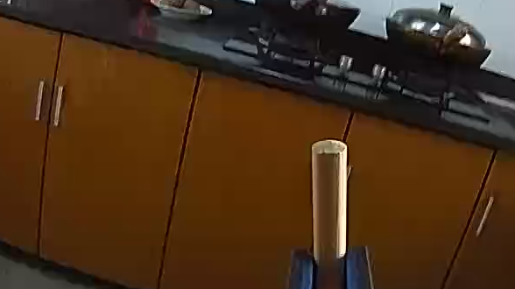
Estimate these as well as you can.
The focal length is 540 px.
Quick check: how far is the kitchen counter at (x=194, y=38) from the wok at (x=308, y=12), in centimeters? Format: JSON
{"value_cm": 30.9}
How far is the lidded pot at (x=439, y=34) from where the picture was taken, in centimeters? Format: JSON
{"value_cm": 143.7}
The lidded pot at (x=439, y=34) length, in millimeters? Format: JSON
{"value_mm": 292}
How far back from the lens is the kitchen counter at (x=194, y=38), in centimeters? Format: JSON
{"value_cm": 138.5}
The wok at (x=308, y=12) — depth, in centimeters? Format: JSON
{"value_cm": 136.9}
